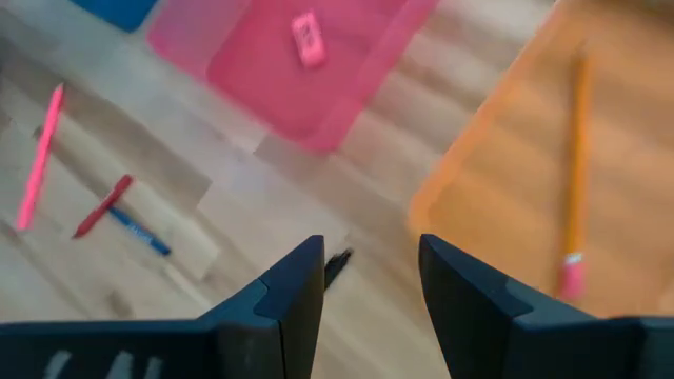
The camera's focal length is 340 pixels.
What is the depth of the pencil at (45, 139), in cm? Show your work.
Actual span: about 16.8 cm
Opposite edges: (21, 230), (60, 85)
Span in the image = sqrt((60 - 21)^2 + (230 - 85)^2) = 150 px
Depth = focal length * actual span / span in the image = 340 * 16.8 / 150 = 38.1 cm
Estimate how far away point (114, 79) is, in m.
0.375
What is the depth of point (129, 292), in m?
0.328
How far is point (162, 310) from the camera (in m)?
0.318
